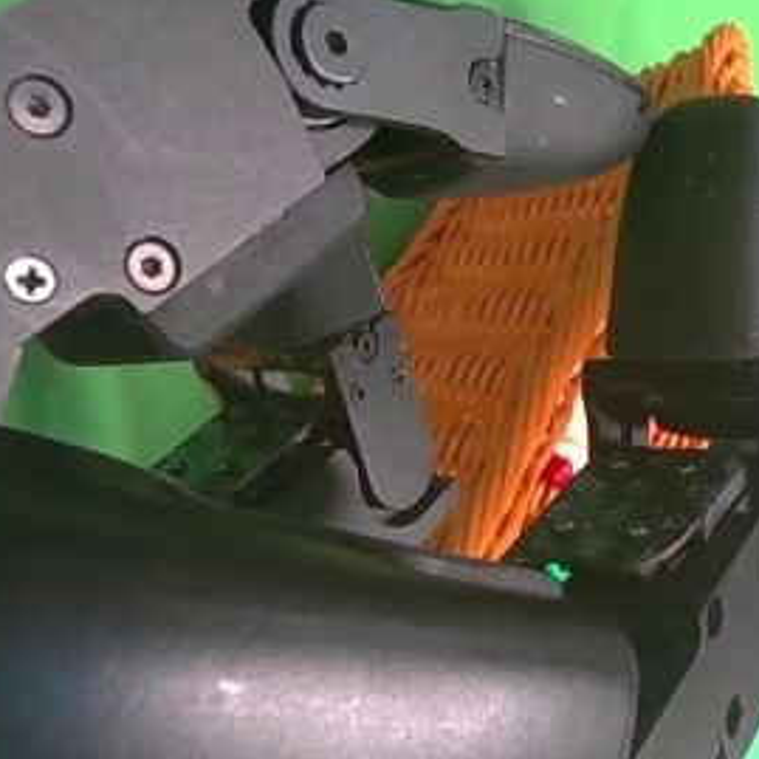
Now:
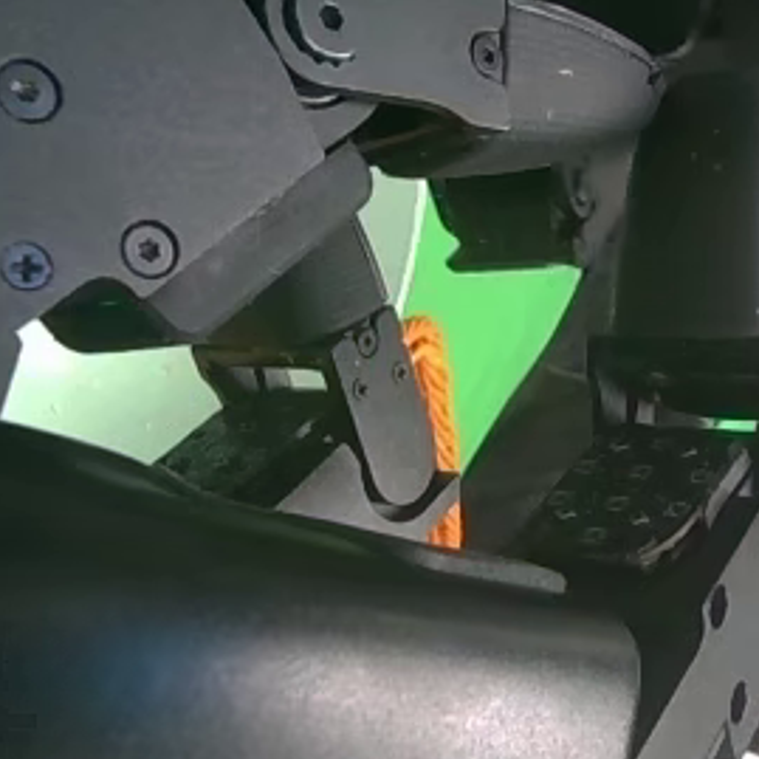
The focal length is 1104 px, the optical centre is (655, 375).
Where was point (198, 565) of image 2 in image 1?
on the gripper
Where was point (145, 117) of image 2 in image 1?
moved
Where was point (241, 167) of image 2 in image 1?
moved
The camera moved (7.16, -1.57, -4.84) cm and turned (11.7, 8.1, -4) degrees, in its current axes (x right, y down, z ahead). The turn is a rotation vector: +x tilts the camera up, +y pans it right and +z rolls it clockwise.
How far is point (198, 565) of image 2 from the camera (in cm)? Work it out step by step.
Match in image 1: it moves with the camera, so can't triangulate
Depth: about 7.2 cm
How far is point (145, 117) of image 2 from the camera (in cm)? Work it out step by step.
Match in image 1: it moved, so can't triangulate
Depth: about 9.6 cm
